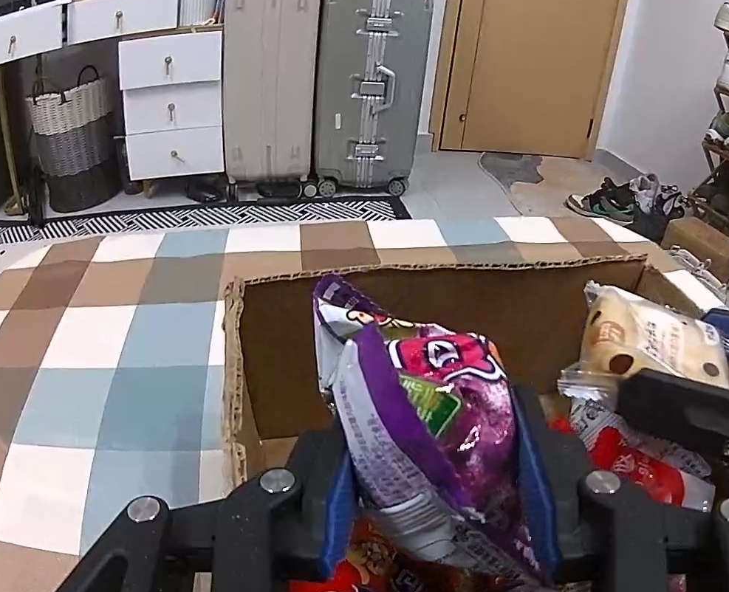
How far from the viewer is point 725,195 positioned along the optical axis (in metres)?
1.516

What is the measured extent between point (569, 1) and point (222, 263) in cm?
288.8

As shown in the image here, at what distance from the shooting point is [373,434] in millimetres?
92

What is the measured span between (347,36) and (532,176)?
1.429 metres

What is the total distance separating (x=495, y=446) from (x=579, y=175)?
292.0 centimetres

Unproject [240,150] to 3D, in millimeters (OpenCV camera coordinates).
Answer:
(-518, -577, 1732)

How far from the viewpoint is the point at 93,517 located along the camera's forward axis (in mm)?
212

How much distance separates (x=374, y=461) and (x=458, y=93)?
275.4cm

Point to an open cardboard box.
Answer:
(453, 263)

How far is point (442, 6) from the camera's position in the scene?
215.6cm

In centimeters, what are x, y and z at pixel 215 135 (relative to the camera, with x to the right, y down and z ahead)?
(-61.8, -63.0, 167.9)

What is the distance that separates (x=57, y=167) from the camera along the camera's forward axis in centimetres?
160.0

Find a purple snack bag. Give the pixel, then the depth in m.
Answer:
[431,406], 0.095 m

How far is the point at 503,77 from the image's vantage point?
2465 millimetres

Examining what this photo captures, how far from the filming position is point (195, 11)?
1.367 m

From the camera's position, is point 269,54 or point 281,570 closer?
point 281,570

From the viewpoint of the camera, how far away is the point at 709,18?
1.626m

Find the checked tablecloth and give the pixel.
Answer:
(46,368)

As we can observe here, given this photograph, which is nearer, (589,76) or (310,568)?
(310,568)

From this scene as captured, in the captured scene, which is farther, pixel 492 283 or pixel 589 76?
pixel 589 76
